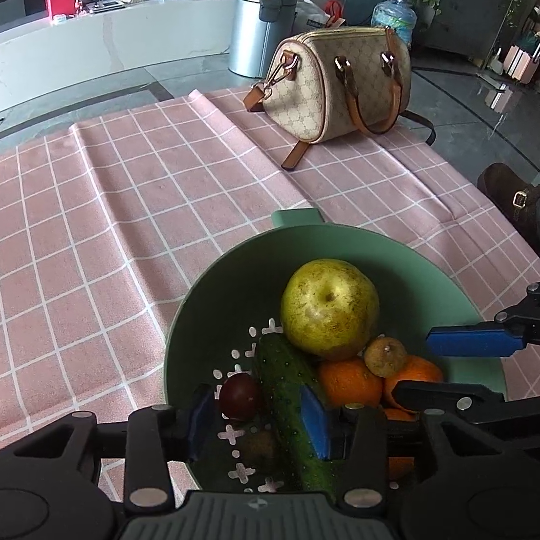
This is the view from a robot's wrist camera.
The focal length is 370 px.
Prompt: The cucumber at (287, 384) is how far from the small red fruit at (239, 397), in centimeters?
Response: 3.2 centimeters

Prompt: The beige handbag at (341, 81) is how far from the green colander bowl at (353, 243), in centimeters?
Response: 25.2 centimeters

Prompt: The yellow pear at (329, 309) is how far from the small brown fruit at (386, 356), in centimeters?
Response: 4.9 centimeters

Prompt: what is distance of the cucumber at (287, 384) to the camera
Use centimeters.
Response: 20.4 centimeters

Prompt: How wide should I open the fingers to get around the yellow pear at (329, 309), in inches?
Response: 2.3 inches

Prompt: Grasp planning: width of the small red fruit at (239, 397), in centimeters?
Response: 2.7 centimeters

